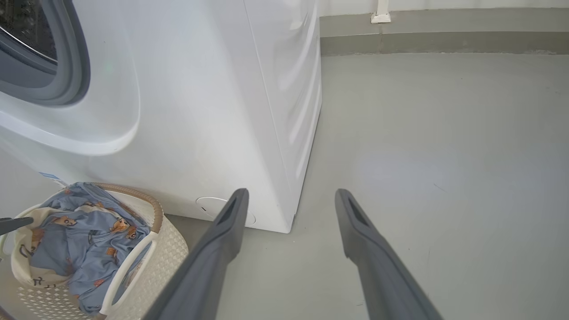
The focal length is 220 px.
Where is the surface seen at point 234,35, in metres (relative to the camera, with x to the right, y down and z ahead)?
(-0.037, -0.093, 0.162)

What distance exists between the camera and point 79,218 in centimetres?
38.3

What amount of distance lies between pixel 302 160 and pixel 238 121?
0.260 meters

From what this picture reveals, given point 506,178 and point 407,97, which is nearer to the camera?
point 506,178

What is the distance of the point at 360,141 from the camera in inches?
21.68

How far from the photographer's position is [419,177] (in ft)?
1.492

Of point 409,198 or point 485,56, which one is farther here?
point 485,56

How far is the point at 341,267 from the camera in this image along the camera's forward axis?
0.366 meters

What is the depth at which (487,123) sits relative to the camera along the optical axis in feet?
1.707

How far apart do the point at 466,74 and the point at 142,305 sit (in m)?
0.976

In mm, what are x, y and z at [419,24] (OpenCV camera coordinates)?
(500, -498, 786)

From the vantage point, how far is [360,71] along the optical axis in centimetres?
76.3

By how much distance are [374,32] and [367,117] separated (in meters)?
0.403

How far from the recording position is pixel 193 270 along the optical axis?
0.061 metres

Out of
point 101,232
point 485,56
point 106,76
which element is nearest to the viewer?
point 106,76

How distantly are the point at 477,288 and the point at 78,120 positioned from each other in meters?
0.632

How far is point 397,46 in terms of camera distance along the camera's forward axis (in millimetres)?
783

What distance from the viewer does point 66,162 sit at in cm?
38.1

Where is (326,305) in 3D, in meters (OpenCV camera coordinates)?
(0.066, 0.226, 0.333)

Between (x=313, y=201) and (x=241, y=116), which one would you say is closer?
(x=241, y=116)

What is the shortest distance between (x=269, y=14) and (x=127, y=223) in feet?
1.511

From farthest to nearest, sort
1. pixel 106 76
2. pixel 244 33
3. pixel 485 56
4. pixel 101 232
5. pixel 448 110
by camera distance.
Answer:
pixel 485 56 > pixel 448 110 > pixel 101 232 > pixel 106 76 > pixel 244 33

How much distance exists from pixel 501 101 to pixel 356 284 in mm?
622
